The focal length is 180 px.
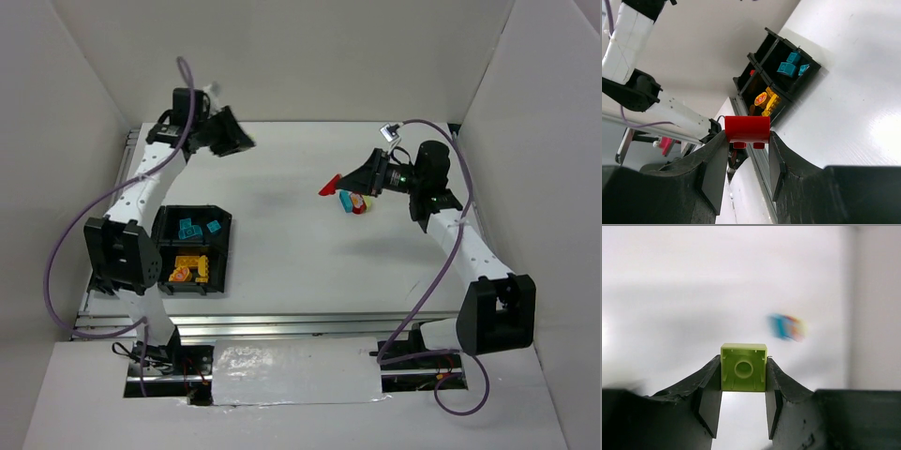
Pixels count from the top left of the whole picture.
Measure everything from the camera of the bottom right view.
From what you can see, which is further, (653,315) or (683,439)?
(653,315)

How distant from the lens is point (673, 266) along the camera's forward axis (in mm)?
329

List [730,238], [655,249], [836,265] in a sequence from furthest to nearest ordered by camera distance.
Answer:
[836,265] → [730,238] → [655,249]

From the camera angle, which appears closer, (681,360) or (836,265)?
(681,360)

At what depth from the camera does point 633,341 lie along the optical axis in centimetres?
30.4

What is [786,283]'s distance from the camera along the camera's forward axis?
0.498 metres

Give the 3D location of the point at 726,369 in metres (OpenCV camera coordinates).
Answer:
(-0.018, 0.022, 0.131)

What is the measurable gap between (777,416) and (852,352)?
0.798m

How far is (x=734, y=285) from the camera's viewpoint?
0.407 meters

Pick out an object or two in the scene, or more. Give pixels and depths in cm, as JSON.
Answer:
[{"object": "lime green brick", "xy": [744, 373], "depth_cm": 13.0}]

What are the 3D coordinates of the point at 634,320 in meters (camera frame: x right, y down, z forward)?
(-0.194, -0.032, 0.302)

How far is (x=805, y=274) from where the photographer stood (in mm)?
541

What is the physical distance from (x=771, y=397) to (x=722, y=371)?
1.77 inches

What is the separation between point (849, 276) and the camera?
0.689 meters

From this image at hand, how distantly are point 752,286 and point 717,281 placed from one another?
9.1 centimetres

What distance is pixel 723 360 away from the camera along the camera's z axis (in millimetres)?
126

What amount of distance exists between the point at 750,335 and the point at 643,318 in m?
0.228

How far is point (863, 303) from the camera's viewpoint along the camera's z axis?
0.732 meters
